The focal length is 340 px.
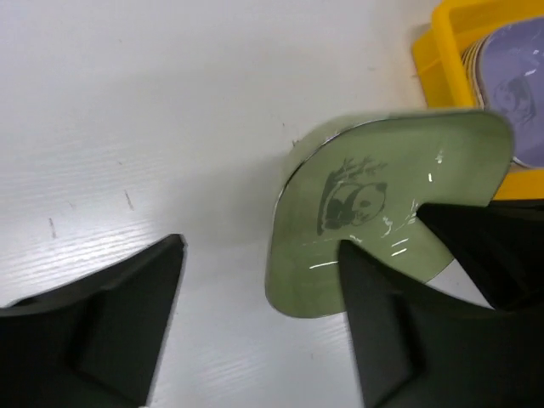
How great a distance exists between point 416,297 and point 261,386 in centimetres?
28.0

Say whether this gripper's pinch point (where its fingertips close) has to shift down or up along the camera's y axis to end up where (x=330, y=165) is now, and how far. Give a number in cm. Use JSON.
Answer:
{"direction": "up", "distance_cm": 4.0}

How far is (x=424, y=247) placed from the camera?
0.24 m

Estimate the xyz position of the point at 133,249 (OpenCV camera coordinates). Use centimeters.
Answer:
(-12.0, 3.7, 29.0)

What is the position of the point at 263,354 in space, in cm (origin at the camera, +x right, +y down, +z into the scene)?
(-0.8, 13.9, 31.5)

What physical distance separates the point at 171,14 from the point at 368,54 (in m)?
0.20

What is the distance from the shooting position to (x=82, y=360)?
0.244ft

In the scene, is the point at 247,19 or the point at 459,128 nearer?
the point at 459,128

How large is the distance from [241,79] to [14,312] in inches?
11.55

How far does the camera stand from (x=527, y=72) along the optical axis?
14.40 inches

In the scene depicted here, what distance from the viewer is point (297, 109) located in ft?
1.09

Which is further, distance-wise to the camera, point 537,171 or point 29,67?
point 537,171

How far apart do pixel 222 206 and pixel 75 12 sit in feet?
0.69

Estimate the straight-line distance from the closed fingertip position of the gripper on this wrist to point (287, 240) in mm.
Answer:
58

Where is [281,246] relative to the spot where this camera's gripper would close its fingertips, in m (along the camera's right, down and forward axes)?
(0.012, 0.007, 0.053)

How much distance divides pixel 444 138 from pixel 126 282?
186 millimetres

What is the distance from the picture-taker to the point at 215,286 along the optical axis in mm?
306

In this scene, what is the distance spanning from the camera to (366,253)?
120 millimetres

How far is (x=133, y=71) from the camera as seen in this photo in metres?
0.29

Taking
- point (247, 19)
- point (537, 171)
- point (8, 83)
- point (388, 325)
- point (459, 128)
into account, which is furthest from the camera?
point (537, 171)

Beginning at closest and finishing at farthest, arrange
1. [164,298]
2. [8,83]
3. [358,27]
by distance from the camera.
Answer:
[164,298]
[8,83]
[358,27]

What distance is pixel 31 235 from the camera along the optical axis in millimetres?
271

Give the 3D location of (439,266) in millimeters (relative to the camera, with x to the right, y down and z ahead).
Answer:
(120, 43, 238)

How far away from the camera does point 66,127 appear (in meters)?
0.28

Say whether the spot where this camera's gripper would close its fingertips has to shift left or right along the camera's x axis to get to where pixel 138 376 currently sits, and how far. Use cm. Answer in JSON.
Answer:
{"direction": "left", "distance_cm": 3.6}

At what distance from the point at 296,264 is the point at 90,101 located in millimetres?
225
